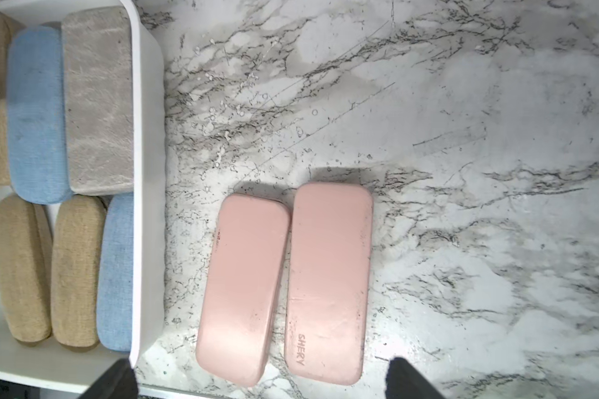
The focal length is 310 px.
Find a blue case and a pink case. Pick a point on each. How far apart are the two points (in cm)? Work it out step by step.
Blue case: at (36, 109), depth ~ 29.3 cm
Pink case: at (240, 301), depth ~ 28.7 cm
Gap across the image ~ 25.8 cm
Depth gap = 29.3 - 28.7 = 0.6 cm
Total distance = sqrt(gap across the image**2 + depth gap**2) = sqrt(25.8**2 + 0.6**2) = 25.8 cm
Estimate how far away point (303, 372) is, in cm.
27.4
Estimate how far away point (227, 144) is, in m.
0.328
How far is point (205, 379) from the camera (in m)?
0.332
